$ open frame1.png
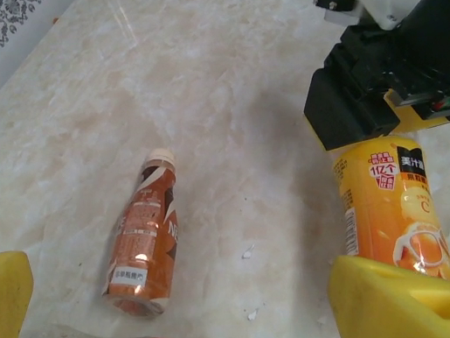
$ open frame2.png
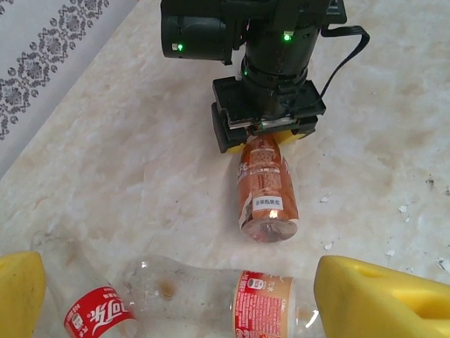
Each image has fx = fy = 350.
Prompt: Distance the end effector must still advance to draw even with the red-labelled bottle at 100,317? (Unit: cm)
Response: 15.5 centimeters.

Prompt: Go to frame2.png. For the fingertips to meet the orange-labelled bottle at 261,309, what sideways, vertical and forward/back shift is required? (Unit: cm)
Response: Right 6.9 centimeters, down 17.4 centimeters, forward 12.6 centimeters.

